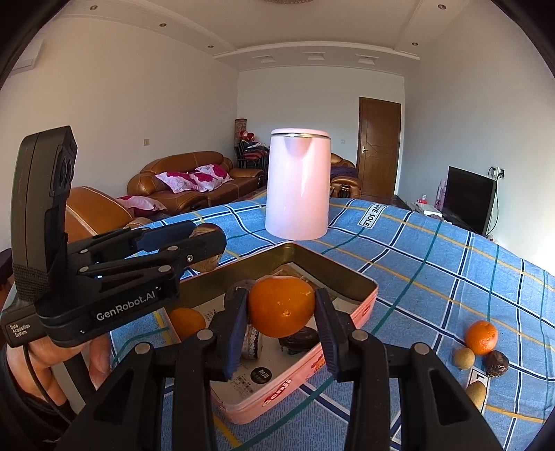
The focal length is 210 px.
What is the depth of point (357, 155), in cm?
384.7
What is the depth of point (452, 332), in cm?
18.1
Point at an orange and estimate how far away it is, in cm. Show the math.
Location: (281, 312)
Edges: (281, 275), (281, 338)
Span in the image = 338 − 275 = 63 px
Actual span ≈ 3.3 cm
Depth = focal length × actual span / span in the image = 210 × 3.3 / 63 = 11.0 cm
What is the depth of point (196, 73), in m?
2.585
